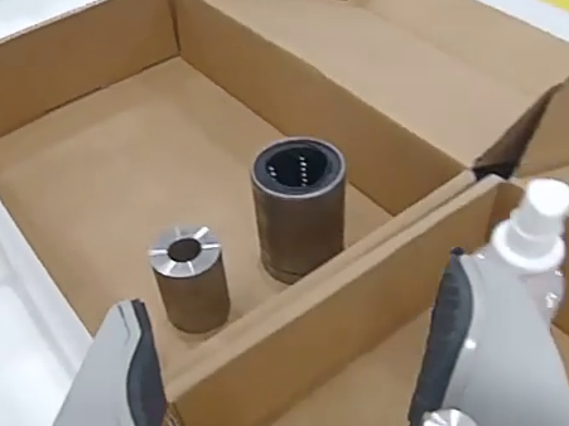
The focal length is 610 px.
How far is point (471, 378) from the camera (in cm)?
9.7
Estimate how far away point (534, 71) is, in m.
0.504
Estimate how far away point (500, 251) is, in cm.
22.3
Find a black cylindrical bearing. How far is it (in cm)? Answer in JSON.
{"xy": [285, 209], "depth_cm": 31.8}
